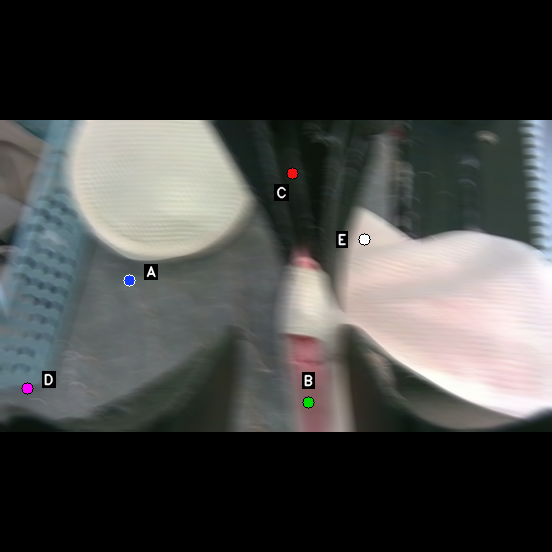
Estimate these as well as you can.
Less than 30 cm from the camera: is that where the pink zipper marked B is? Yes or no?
yes

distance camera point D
around 38.6 cm

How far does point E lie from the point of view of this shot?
around 20.4 cm

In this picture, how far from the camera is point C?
around 12.9 cm

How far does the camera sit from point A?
around 39.6 cm

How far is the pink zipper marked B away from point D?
around 35.8 cm

